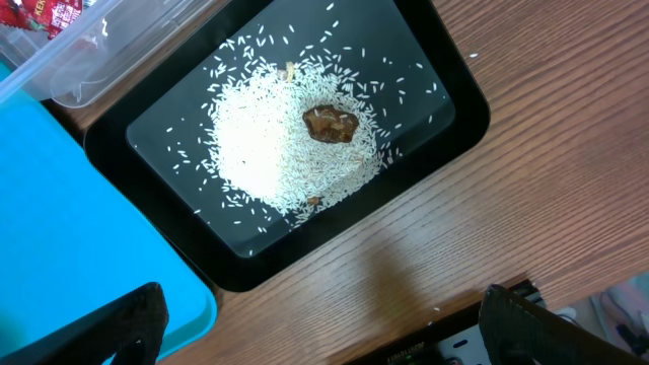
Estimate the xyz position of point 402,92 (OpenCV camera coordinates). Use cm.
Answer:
(6.8, -7.5, 27.7)

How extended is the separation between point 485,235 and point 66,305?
0.45m

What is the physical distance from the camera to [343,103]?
278 mm

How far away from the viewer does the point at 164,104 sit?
10.91 inches

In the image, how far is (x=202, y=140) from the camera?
28.8 centimetres

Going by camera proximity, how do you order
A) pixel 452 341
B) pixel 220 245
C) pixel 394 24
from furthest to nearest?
pixel 452 341 > pixel 220 245 > pixel 394 24

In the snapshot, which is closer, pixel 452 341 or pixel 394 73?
pixel 394 73

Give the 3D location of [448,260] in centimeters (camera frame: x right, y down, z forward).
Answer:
(13.1, 8.2, 33.9)

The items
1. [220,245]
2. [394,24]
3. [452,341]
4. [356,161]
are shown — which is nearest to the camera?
[394,24]

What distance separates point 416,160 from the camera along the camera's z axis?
11.43 inches

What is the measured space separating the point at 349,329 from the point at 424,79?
10.80 inches

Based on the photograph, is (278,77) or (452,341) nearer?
(278,77)

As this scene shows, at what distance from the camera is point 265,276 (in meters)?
0.31

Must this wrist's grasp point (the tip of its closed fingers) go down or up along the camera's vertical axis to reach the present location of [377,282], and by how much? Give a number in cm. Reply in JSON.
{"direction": "down", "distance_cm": 7.2}

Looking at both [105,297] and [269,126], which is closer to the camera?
[269,126]

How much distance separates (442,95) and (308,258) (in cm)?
19.9

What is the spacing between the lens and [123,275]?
1.102 ft

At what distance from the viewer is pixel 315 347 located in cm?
37.8

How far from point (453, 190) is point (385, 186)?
0.07 metres

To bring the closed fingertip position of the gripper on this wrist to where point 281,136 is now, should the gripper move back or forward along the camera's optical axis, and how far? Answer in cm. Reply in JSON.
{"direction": "forward", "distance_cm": 19.2}

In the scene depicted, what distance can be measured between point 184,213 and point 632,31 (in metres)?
0.41

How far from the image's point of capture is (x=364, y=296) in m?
0.35

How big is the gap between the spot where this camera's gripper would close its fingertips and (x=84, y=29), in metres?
0.18

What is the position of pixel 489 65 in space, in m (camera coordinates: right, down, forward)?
(0.140, -0.097, 0.273)

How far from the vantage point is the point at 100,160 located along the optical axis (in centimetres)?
26.1

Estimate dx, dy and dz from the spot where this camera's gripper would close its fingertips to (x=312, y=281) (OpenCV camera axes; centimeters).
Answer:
(-0.9, 7.0, 25.1)
